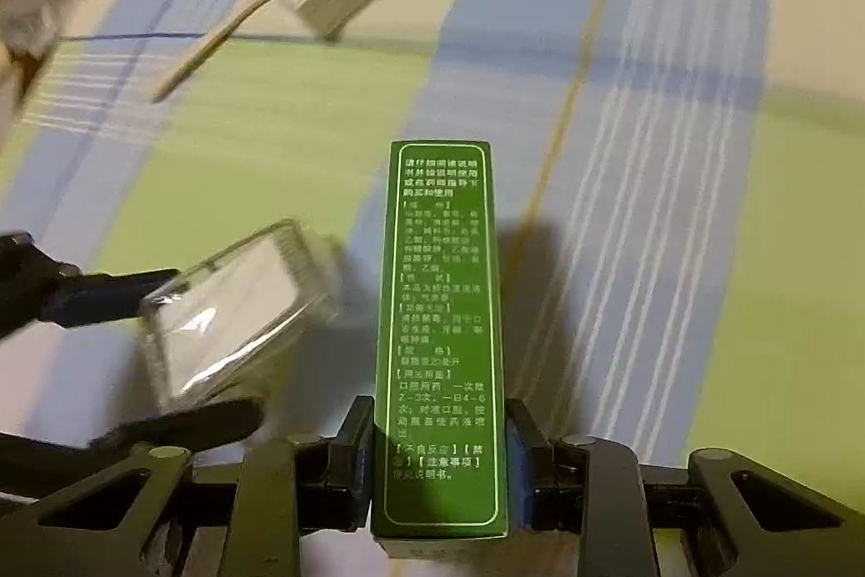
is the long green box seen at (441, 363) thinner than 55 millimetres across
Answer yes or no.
yes

